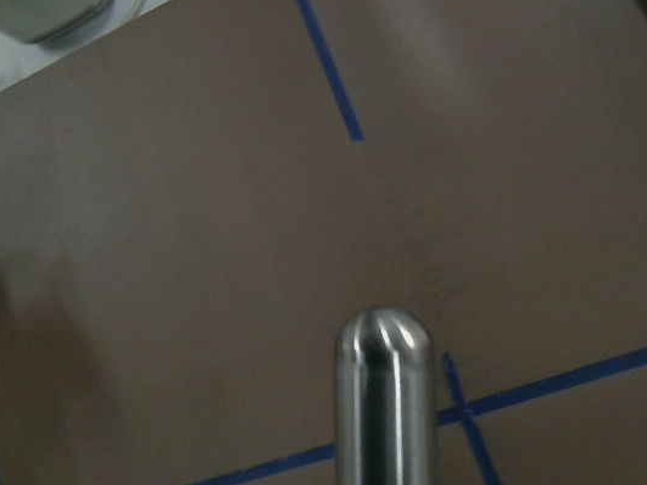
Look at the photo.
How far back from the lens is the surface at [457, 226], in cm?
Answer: 38.8 centimetres
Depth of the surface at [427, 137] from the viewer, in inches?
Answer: 15.9 inches
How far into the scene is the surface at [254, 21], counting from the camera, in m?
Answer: 0.464 metres
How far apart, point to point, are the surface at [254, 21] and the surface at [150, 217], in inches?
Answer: 7.2 inches
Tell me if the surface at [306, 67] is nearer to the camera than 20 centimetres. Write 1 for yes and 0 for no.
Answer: 0
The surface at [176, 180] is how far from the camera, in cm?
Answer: 46.9 centimetres
